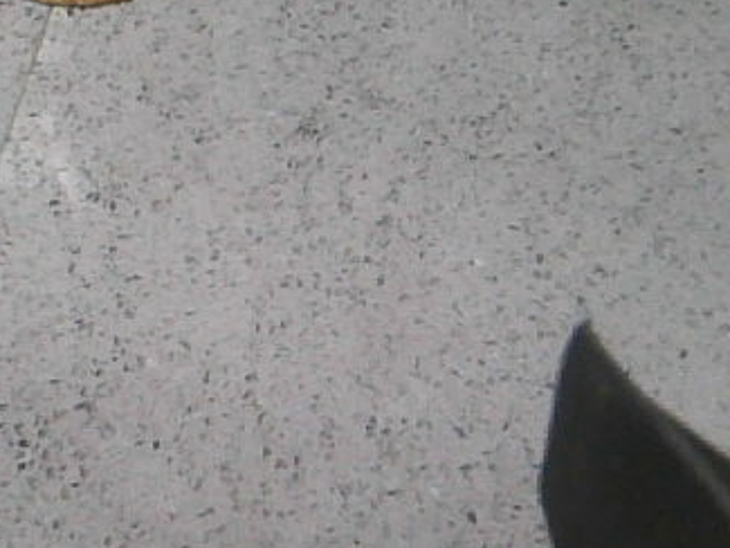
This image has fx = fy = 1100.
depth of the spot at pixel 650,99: 33.2 cm.
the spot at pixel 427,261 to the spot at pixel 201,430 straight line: 7.5 cm.
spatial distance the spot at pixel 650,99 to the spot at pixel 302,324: 12.5 cm.
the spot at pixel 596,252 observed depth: 30.7 cm.
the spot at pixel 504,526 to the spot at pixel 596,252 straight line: 7.9 cm.
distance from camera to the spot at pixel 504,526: 27.1 cm.
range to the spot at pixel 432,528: 26.9 cm.
